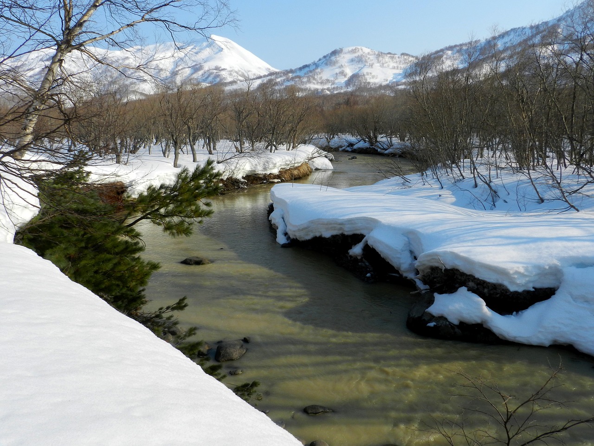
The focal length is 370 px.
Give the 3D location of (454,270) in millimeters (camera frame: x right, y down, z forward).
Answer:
(2566, 777, 6078)

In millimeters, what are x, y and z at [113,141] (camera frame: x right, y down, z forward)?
(-2630, -1174, 5332)

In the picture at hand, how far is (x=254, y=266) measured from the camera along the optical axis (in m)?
9.01

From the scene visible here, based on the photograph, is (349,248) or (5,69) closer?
(5,69)

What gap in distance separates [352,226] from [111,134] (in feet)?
20.0

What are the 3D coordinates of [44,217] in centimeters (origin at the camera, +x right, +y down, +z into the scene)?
(-294, -6, 434)

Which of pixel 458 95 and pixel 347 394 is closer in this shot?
pixel 347 394

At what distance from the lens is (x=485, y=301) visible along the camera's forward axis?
5.82 meters

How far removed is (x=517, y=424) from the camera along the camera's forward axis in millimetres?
3861

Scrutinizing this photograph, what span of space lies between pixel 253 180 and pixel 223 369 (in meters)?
18.8

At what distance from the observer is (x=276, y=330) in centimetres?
605

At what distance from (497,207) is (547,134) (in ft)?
8.22

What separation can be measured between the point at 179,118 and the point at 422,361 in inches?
871

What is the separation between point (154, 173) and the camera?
18766 millimetres

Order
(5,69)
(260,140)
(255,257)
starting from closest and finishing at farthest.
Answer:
(5,69) → (255,257) → (260,140)

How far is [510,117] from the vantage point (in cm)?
1254

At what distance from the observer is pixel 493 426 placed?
155 inches

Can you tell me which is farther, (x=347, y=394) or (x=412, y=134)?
(x=412, y=134)

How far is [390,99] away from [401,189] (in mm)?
50434

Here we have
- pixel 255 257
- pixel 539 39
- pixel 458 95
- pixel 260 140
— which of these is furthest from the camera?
pixel 260 140

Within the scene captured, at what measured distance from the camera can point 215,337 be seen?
5828 mm

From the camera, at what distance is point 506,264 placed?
573 centimetres

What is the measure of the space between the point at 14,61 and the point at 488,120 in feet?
55.4
